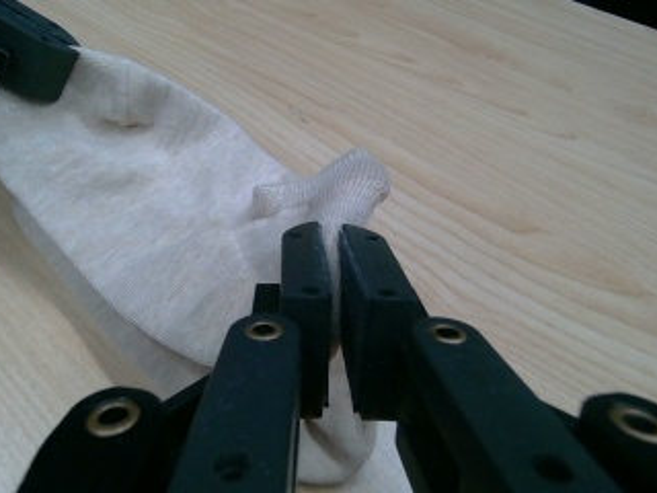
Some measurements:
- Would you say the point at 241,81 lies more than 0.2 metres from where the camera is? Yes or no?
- Yes
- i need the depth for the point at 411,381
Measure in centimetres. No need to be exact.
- Estimated at 7 centimetres.
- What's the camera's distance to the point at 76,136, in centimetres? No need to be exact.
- 16 centimetres or so.
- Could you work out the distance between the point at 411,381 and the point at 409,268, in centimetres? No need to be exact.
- Looks like 13 centimetres.
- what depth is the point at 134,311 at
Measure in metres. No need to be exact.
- I'd say 0.12 metres.
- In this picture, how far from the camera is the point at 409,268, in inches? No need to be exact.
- Estimated at 8 inches.
